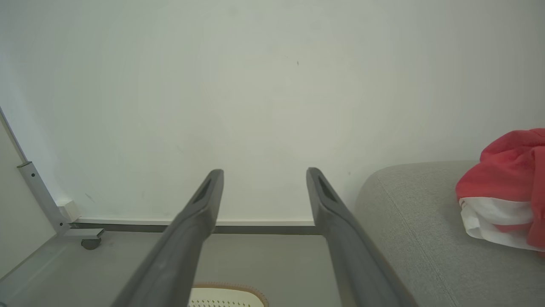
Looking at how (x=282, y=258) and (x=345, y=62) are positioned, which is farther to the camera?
(x=282, y=258)

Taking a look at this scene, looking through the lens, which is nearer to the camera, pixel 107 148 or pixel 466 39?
pixel 466 39

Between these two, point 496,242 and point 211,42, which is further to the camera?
point 211,42

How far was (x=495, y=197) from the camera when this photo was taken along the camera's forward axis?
248mm

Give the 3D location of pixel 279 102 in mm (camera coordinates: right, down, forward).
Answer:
(18, -190, 586)

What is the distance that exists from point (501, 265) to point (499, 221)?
0.171 ft

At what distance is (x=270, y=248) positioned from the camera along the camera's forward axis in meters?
0.734

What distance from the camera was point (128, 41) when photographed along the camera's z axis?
0.561m

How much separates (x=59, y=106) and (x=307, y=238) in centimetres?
96.9

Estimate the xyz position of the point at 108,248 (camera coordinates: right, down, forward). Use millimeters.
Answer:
(-650, 308, 795)

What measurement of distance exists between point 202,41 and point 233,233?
65.2 centimetres

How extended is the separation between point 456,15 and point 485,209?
478 millimetres

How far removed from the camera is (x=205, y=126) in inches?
25.18

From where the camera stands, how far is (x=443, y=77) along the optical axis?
0.512m

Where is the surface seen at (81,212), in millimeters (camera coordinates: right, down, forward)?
(-808, 178, 842)

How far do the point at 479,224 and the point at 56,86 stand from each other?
1.097 m

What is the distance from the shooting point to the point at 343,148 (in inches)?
24.42

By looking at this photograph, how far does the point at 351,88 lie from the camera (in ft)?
1.801

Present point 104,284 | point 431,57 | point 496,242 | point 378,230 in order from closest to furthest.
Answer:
point 496,242 < point 378,230 < point 431,57 < point 104,284

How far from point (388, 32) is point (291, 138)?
35.0 centimetres

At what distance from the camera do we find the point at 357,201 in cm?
56.0

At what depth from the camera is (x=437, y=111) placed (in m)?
0.546

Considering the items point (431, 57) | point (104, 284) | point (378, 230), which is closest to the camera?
point (378, 230)
